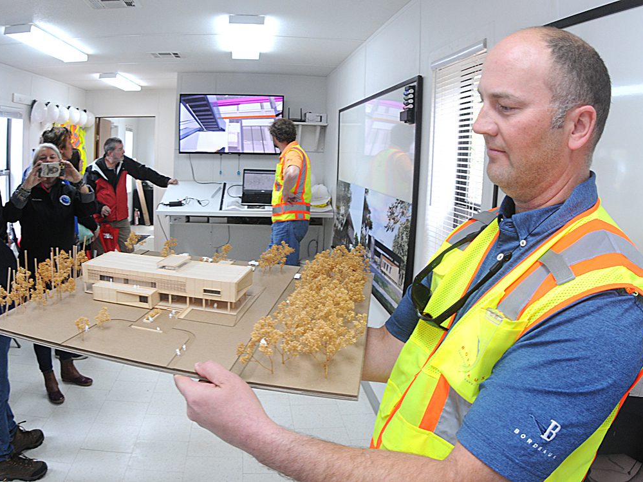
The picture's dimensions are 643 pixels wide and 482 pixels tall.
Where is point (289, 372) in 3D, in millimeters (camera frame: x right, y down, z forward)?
(-78, 317, 1312)

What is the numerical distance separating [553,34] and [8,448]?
2791mm

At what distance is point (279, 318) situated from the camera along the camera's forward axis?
4.98 feet

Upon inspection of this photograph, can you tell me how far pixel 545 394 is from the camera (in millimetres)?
788

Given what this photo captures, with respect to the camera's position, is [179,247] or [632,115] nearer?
[632,115]

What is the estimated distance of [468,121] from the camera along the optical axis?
2389 millimetres

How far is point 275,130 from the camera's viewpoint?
4.80 meters

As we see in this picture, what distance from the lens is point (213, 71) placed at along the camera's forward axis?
22.8 feet

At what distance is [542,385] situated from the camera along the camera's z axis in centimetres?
79

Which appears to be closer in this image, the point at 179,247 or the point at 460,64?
the point at 460,64

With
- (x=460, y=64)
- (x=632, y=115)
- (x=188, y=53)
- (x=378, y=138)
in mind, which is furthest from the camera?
(x=188, y=53)

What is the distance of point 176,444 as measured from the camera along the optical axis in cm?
295

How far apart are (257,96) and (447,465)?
6710mm

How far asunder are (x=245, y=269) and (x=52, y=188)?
6.48 ft

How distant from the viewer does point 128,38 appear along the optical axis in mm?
4776

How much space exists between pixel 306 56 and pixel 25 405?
400cm

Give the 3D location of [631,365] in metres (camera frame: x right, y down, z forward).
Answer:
(0.44, 0.18, 0.78)

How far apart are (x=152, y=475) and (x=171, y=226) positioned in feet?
13.8

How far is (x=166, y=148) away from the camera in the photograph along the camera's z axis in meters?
9.33

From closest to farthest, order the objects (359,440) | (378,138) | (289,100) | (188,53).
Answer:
(359,440), (378,138), (188,53), (289,100)

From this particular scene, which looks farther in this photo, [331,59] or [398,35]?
[331,59]

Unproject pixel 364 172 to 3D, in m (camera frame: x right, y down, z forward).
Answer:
(0.35, -0.55, 4.41)

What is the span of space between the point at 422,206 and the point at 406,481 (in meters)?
2.27
